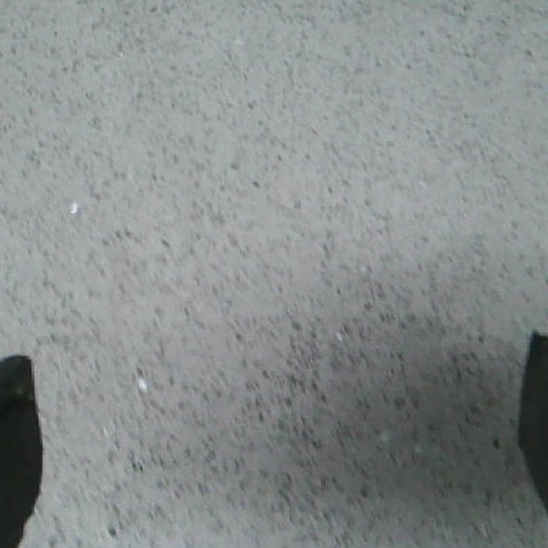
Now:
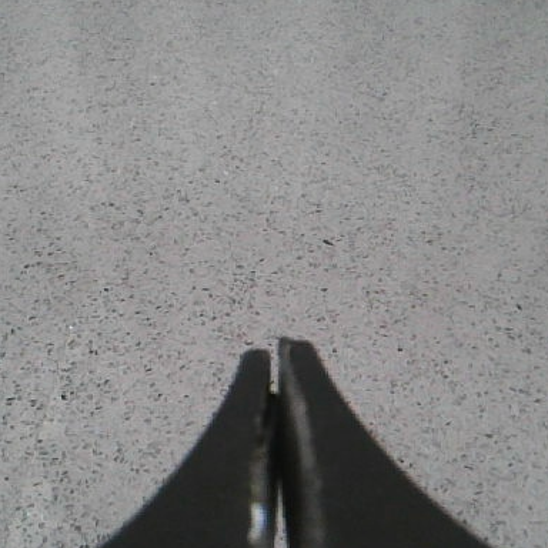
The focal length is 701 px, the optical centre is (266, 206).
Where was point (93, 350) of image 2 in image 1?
[137, 471]
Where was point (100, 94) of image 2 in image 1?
[88, 37]
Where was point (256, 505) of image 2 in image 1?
on the gripper
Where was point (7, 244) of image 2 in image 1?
[11, 311]
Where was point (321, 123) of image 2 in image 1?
[383, 73]
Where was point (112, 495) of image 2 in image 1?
out of view
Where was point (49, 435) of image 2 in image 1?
out of view
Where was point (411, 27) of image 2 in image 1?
out of view
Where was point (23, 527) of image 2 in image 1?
out of view
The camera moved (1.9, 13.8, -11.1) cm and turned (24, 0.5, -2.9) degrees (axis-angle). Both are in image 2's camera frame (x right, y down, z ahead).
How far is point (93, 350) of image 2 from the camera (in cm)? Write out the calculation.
In image 1: (137, 471)
Lens distortion: small
Without the rotation = (137, 471) rotated by (-24, -0.5, 2.9) degrees = (63, 890)
Shift in y = 890 - 350 = 540 px
Pixels from centre = 890 - 206 = 684 px
Depth = (focal length * move down - pixels from centre * move ahead) / shift = (701 * 13.8 - 684 * (-11.1)) / 540 = (9673.8 - (-7592.4)) / 540 = 17266.2 / 540 = 32.0 cm
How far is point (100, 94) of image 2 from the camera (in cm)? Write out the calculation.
In image 1: (88, 37)
Lens distortion: small
Without the rotation = (88, 37) rotated by (-24, -0.5, 2.9) degrees = (85, 326)
Shift in y = 326 - 94 = 232 px
Pixels from centre = 326 - 206 = 120 px
Depth = (focal length * move down - pixels from centre * move ahead) / shift = (701 * 13.8 - 120 * (-11.1)) / 232 = (9673.8 - (-1332)) / 232 = 11005.8 / 232 = 47.4 cm
